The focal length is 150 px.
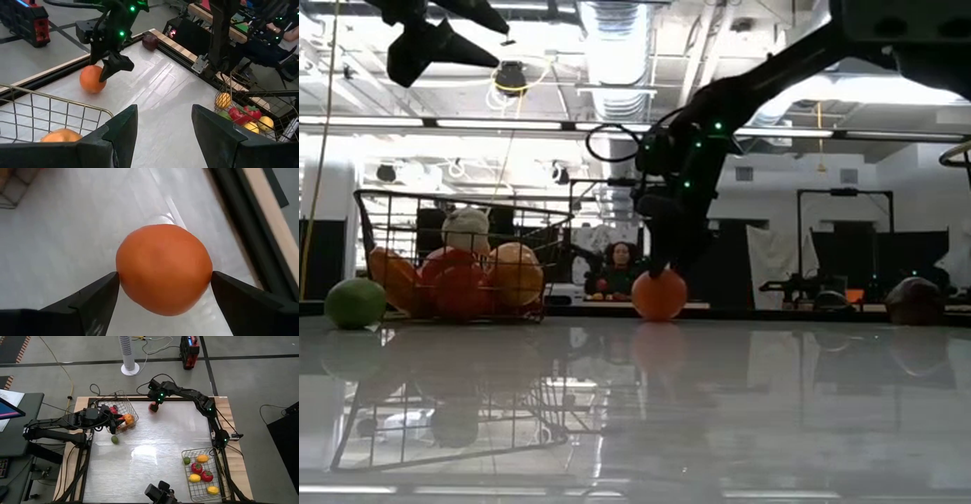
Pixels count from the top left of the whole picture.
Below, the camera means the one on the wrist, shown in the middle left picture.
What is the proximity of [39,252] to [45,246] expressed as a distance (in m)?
0.012

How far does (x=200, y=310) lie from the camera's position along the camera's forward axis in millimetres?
166

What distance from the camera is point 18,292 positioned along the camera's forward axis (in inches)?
7.60

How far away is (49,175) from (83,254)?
0.105 meters

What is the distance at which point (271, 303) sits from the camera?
0.062 m

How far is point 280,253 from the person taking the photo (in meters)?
0.140

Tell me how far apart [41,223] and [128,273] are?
0.155 m

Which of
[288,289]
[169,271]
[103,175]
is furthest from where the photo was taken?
[103,175]

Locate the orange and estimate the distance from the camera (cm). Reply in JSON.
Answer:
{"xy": [162, 267], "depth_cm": 9.7}

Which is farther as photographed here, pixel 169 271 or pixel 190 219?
pixel 190 219

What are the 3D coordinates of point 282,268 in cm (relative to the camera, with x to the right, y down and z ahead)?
(12.4, 1.4, 14.2)

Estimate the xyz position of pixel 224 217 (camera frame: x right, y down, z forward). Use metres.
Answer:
(0.077, -0.037, 0.158)

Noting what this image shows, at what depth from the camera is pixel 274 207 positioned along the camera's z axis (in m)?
0.138

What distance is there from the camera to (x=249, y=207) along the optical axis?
0.145m

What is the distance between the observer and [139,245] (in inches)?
4.07

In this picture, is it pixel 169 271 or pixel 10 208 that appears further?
pixel 10 208

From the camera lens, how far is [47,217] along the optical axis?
0.185 meters

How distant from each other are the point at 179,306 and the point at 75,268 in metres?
0.138
